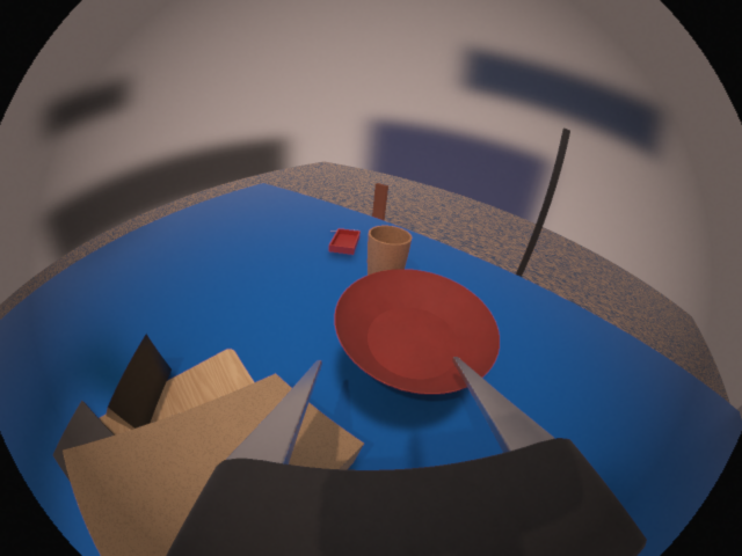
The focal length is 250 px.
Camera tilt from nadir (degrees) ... 54 degrees
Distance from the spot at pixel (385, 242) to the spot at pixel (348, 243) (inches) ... 4.0 inches
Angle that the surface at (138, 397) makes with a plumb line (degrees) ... 0 degrees
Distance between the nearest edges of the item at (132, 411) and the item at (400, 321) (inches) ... 7.1 inches
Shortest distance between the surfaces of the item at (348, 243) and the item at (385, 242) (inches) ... 2.2 inches
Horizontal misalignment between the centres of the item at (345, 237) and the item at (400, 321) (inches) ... 9.1 inches
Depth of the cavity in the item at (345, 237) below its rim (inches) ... 0.4 inches
